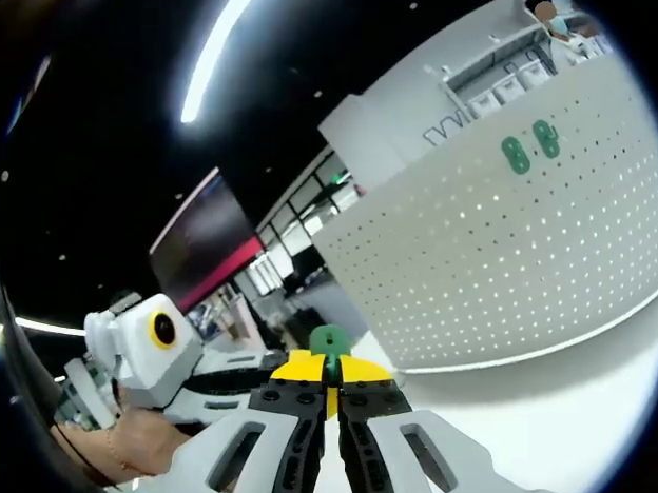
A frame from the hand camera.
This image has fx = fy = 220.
> Give the pixel coordinates of any board.
497,255
> How far off is the spot at 484,104 from the spot at 365,188? [centimeters] Digits only.
190
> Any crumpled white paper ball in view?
no
